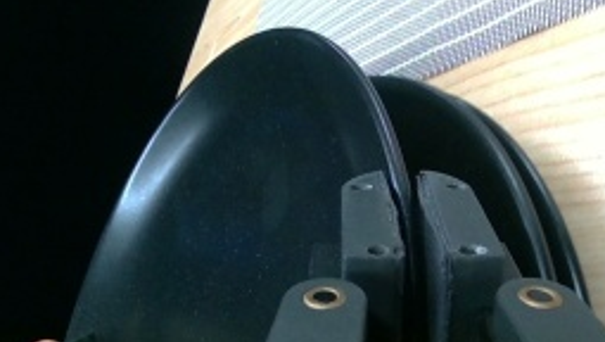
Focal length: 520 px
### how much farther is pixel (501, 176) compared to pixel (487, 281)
About 25 millimeters.

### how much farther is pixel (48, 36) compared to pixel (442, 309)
About 1064 millimeters.

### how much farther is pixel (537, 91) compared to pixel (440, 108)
About 34 millimeters.

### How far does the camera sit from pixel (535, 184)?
About 102 millimeters.

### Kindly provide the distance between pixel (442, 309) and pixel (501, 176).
About 34 millimeters.

